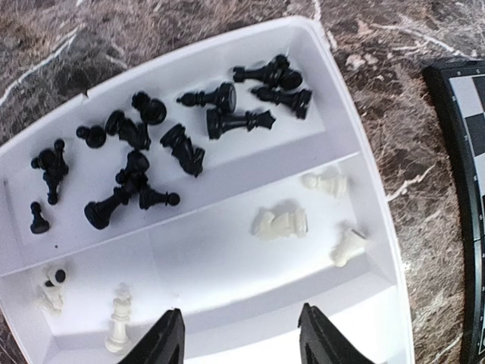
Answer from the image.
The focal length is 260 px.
Question: Camera-to-white tray at <379, 288> range?
Answer: 5.0 inches.

Question: Please estimate how far the white tray at <379, 288> lies from the point at <383, 335>.
Answer: 2.4 inches.

Question: How far is the point at <230, 314> from where the picture was taken?
Answer: 6.1 inches.

Question: The point at <194, 274> is how far from the point at <62, 143>?
Answer: 5.0 inches.

Question: Need depth of the point at <383, 335> from the camera.
Answer: 5.9 inches.

Question: how far is it the point at <165, 164> to the point at <280, 21>
Answer: 4.3 inches.

